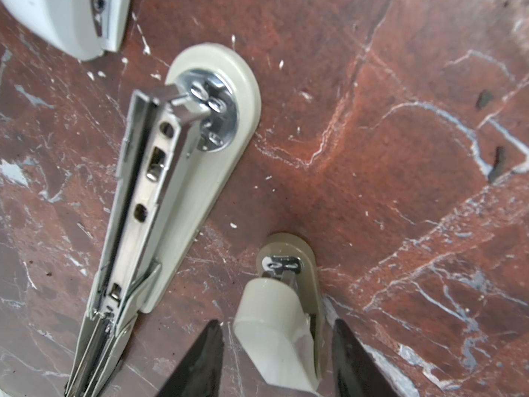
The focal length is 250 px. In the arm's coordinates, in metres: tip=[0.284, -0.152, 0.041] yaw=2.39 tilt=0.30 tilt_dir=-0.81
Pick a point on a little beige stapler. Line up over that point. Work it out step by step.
Little beige stapler: pixel (277, 338)
Going straight down, the gripper lands at: (275, 334)
Gap right in the image ≈ 0.002 m
Gap up in the image ≈ 0.008 m
Image right, in the arm's axes = (cos(yaw), sin(yaw)) = (cos(2.39), sin(2.39)) = (-0.731, 0.683)
Image up, in the arm's axes = (-sin(yaw), cos(yaw)) = (-0.683, -0.731)
Move = gap right × image right + gap up × image up = 0.002 × (-0.731, 0.683) + 0.008 × (-0.683, -0.731) = (-0.007, -0.004) m
Goal = tip + move = (0.284, -0.152) + (-0.007, -0.004) = (0.277, -0.156) m
Length of the move = √((-0.007)² + (-0.004)²) = 0.008 m
Lined up before moving (within 0.02 m)? 0.008 < 0.02, so yes
